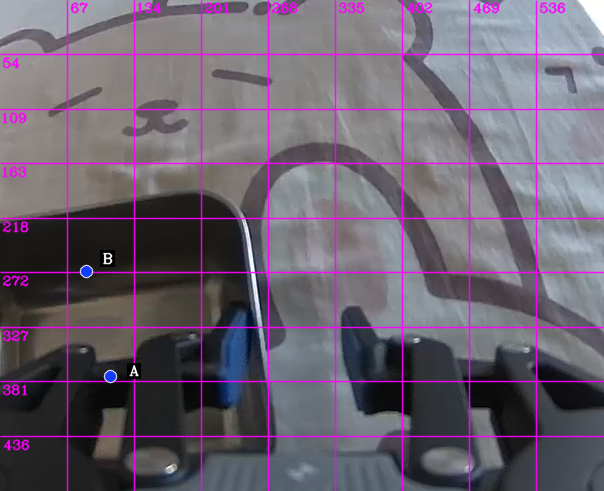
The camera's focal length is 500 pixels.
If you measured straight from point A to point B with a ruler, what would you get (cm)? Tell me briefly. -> About 11.2cm.
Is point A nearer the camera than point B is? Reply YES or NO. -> YES.
